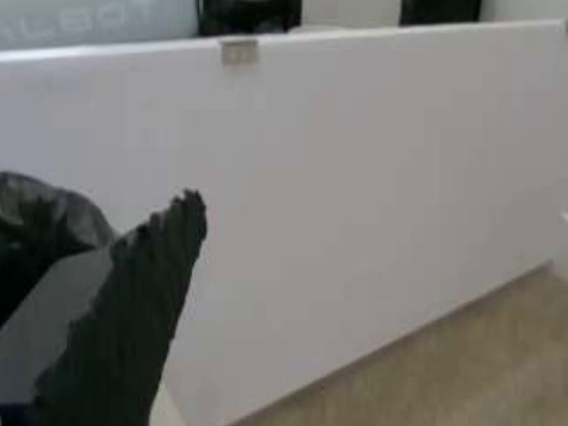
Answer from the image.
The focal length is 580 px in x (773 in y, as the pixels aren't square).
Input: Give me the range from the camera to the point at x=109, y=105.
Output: about 25.1 inches
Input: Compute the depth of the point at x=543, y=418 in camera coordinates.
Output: about 33.9 inches
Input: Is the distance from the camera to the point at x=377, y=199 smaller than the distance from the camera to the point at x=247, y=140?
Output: no
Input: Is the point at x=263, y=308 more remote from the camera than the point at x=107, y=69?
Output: yes
